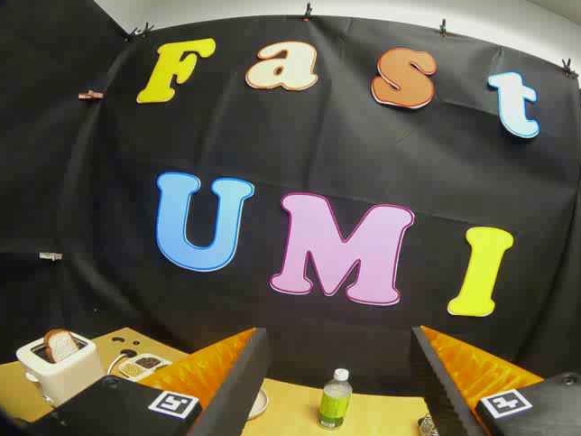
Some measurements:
What's the distance to the surface at (330, 264) from the camera position?
Around 0.743 meters.
At what distance from the camera does the surface at (453, 322) appear?
Estimated at 0.669 meters.
Could you check which is nearer to the camera, the surface at (450, 236) or the surface at (229, 241)?
The surface at (450, 236) is closer.
how far away is the surface at (253, 280) from the camera in this shot
The camera is 0.800 meters from the surface at (253, 280).
What depth would a depth sensor at the camera report for the surface at (466, 15)?
Estimated at 0.692 meters.
Tell me the distance between the camera and the surface at (327, 132).
Approximately 0.752 meters.
Based on this photo, what's the distance between the surface at (327, 132) and the surface at (466, 15)?
I'd say 0.796 meters.
